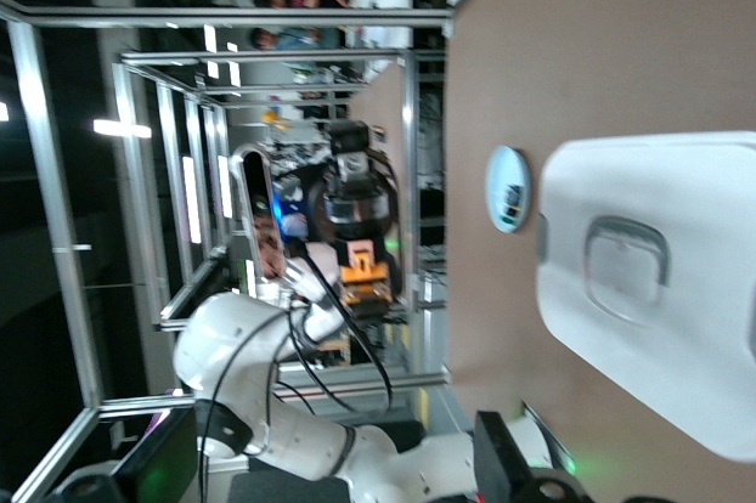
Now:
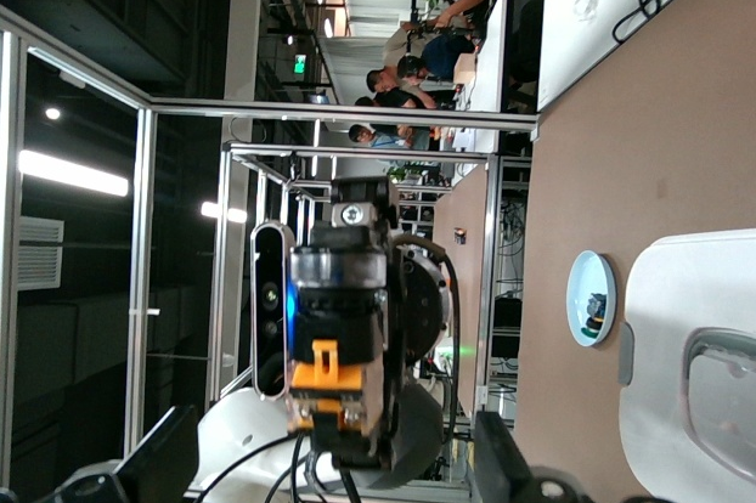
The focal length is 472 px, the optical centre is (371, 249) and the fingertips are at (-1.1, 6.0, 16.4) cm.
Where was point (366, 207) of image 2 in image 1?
[361, 155]
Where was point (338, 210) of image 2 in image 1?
[342, 160]
